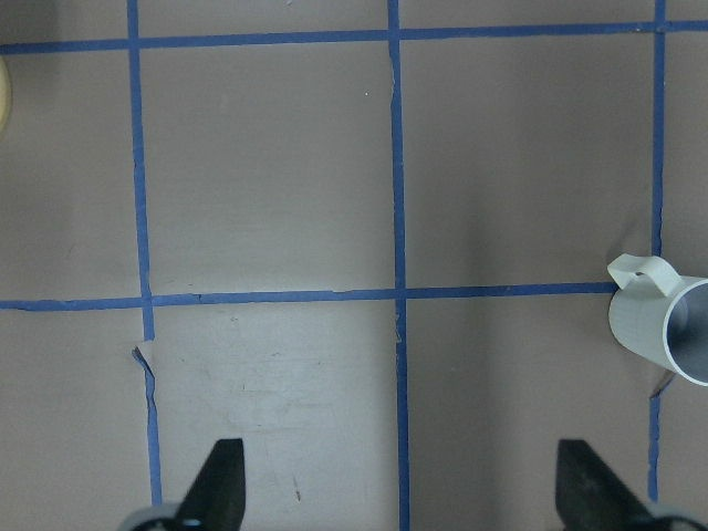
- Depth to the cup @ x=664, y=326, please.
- 15.3in
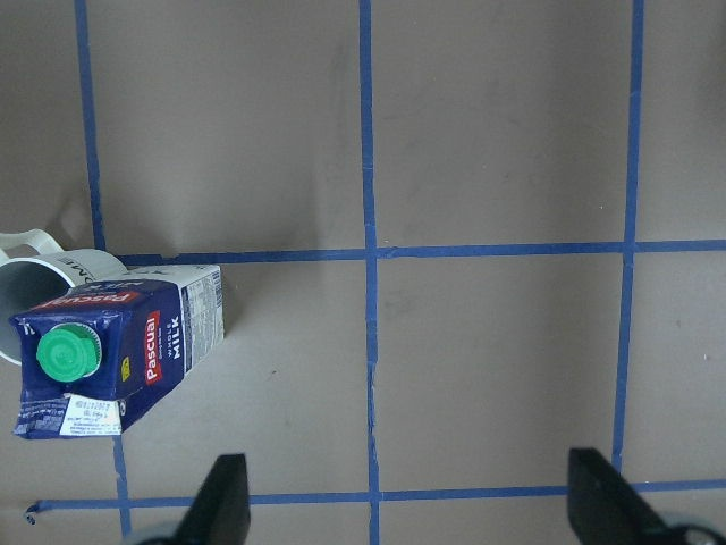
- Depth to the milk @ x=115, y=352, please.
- 11.5in
